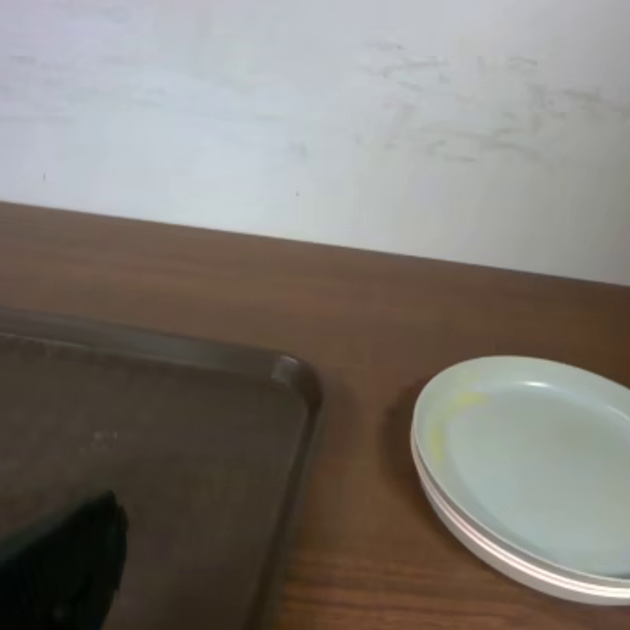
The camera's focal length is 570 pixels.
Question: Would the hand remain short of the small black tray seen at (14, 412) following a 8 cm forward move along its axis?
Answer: Yes.

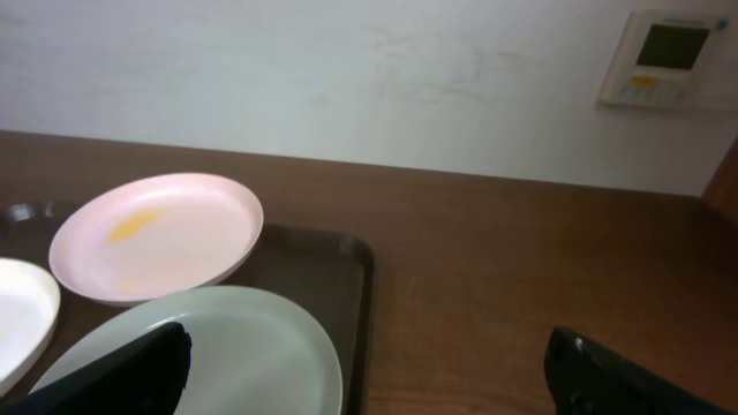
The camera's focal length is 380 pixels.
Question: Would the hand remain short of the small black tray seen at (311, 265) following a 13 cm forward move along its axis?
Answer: Yes.

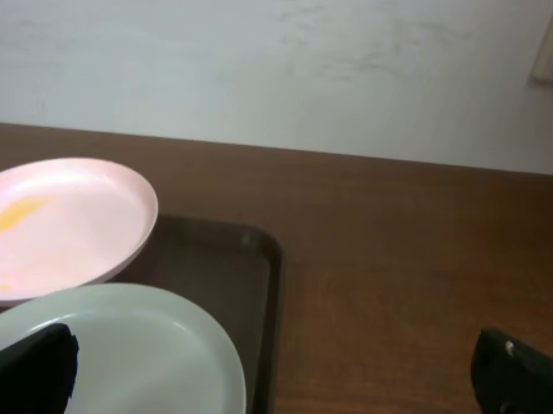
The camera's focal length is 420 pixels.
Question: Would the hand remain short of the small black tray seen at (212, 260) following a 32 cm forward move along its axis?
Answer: No.

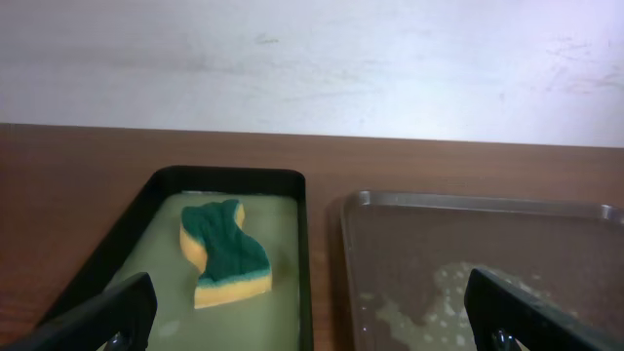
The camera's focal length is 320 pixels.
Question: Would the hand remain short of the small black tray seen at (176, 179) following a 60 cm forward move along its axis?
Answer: No.

